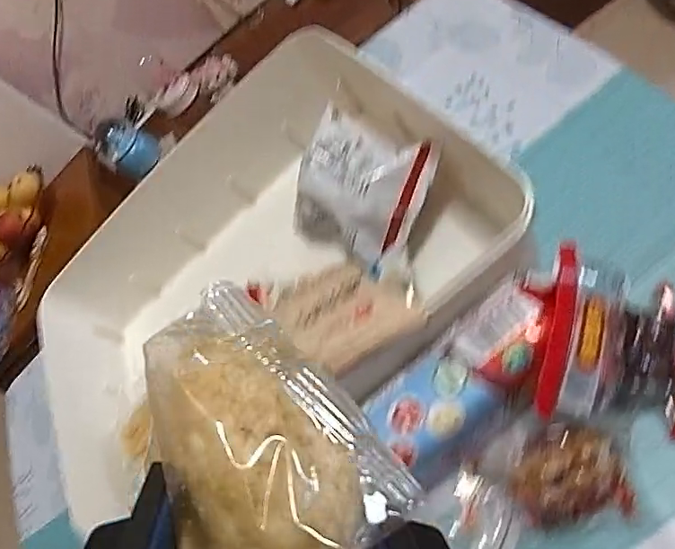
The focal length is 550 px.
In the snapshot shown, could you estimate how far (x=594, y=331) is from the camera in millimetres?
230

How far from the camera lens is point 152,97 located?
1.273 meters

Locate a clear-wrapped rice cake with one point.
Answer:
[264,462]

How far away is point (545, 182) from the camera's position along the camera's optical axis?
32.8cm

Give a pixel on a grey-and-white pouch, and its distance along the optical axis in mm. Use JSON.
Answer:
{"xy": [367, 183], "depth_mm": 333}

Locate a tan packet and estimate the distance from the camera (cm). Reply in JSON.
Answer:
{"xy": [345, 314], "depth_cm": 25.4}

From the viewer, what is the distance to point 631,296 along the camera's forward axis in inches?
10.69

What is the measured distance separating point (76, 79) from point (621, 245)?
1271 mm

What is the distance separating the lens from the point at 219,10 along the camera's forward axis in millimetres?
1218

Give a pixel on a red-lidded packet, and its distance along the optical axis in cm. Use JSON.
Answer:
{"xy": [587, 345], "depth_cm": 22.8}

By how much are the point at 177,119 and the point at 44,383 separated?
2.735ft

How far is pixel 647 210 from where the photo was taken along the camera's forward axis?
0.285 meters

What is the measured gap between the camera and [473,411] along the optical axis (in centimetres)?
23.4

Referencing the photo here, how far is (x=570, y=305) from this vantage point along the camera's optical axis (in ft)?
0.762

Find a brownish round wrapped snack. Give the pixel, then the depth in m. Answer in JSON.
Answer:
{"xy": [560, 471], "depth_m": 0.226}

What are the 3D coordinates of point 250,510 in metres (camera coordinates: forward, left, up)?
(0.092, 0.015, -0.042)

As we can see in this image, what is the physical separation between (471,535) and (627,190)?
0.709ft

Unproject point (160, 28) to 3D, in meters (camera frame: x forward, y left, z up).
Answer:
(1.184, 0.405, 0.605)

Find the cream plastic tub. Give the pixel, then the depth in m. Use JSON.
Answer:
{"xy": [120, 273], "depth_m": 0.435}

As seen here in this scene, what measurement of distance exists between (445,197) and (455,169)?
0.141 ft

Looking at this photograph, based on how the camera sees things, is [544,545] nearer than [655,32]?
Yes

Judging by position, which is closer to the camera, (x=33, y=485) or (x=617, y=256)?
(x=617, y=256)

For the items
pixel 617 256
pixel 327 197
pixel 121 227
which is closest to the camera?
pixel 617 256
